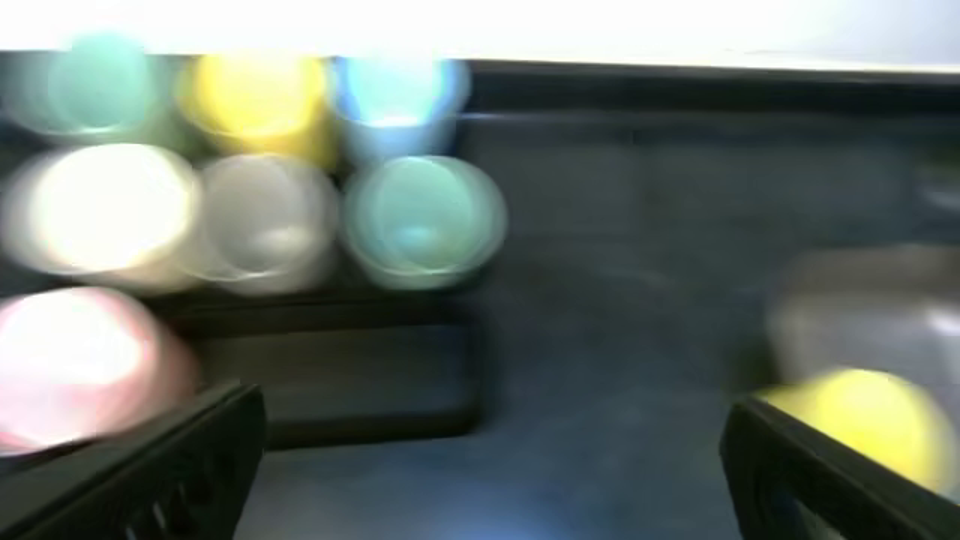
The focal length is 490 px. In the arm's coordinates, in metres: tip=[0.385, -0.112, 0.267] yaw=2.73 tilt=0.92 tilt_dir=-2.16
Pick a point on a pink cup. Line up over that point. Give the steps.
Pink cup: pixel (75, 368)
Going straight down, the gripper lands at: (404, 480)
Gap right in the image ~ -0.172 m
Gap up in the image ~ 0.042 m
Image right, in the arm's axes = (cos(yaw), sin(yaw)) = (cos(2.73), sin(2.73)) = (-0.916, 0.400)
Image up, in the arm's axes = (-sin(yaw), cos(yaw)) = (-0.400, -0.916)
Move = gap right * image right + gap up * image up = -0.172 * (-0.916, 0.400) + 0.042 * (-0.400, -0.916) = (0.141, -0.107) m
New position = tip + move = (0.385, -0.112) + (0.141, -0.107) = (0.526, -0.219) m
Distance to move = sqrt(0.141**2 + (-0.107)**2) = 0.177 m
Lined up before the move (within 0.02 m)? 0.177 >= 0.02, so no
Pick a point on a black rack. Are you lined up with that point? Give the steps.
Black rack: pixel (345, 374)
Going straight down, the gripper lands at: (404, 480)
Gap right in the image ~ -0.046 m
Gap up in the image ~ 0.065 m
Image right, in the arm's axes = (cos(yaw), sin(yaw)) = (cos(2.73), sin(2.73)) = (-0.916, 0.400)
Image up, in the arm's axes = (-sin(yaw), cos(yaw)) = (-0.400, -0.916)
Move = gap right * image right + gap up * image up = -0.046 * (-0.916, 0.400) + 0.065 * (-0.400, -0.916) = (0.016, -0.078) m
New position = tip + move = (0.385, -0.112) + (0.016, -0.078) = (0.401, -0.190) m
Distance to move = sqrt(0.016**2 + (-0.078)**2) = 0.080 m
Lined up (within 0.02 m)? 0.080 >= 0.02, so no
